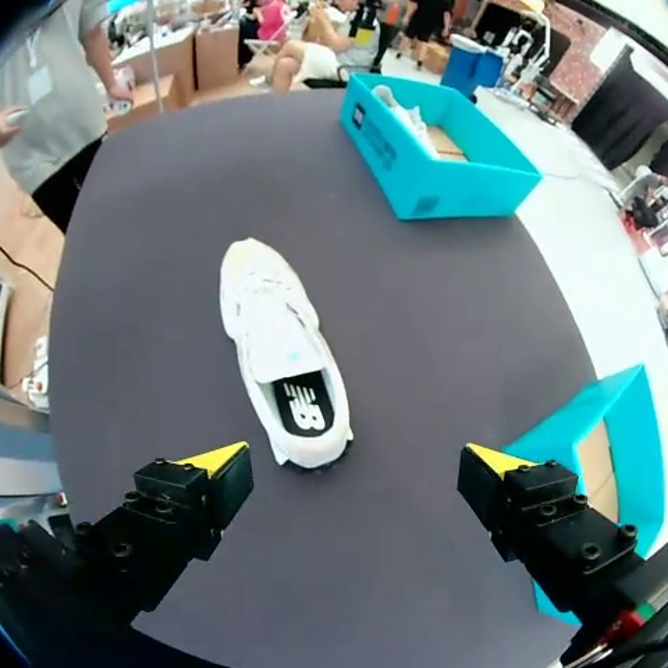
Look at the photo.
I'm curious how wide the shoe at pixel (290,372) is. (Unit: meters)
0.087 m.
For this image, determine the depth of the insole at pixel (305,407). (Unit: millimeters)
305 mm.
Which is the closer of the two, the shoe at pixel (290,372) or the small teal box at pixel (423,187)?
The shoe.
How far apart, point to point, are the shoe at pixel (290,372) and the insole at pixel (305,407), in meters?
0.063 m.
